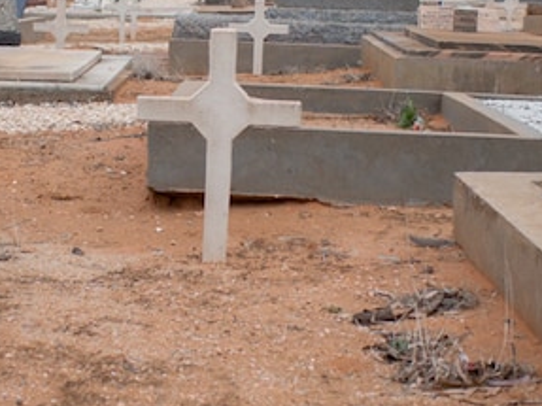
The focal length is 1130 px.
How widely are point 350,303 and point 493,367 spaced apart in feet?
3.74

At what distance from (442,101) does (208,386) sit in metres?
6.19

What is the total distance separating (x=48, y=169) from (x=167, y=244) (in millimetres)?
2271

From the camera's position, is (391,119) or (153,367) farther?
(391,119)

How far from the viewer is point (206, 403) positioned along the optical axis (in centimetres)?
376

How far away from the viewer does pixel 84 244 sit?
648cm

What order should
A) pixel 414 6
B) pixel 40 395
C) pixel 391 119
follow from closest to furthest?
1. pixel 40 395
2. pixel 391 119
3. pixel 414 6

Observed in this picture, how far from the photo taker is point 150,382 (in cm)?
392

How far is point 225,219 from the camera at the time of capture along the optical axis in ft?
19.2

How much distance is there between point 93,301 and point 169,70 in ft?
34.6

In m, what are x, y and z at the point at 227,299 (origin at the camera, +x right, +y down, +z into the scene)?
(-0.20, 0.43, 5.13)

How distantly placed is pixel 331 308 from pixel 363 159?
7.99 feet

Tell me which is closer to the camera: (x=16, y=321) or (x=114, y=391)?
(x=114, y=391)

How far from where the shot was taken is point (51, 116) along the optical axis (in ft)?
35.8

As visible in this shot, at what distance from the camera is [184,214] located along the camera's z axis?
723 cm

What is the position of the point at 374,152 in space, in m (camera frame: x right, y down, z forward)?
(0.66, -0.33, 7.25)

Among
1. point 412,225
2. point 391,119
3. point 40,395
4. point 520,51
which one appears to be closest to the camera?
point 40,395

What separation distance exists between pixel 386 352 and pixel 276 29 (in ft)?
32.6

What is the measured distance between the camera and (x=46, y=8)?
96.1 ft

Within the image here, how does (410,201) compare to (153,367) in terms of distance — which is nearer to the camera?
(153,367)

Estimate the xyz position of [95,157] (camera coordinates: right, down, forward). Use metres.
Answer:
(-1.37, -0.35, 8.78)

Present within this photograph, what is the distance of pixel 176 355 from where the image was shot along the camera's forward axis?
423 centimetres

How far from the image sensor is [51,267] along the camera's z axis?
5739 mm
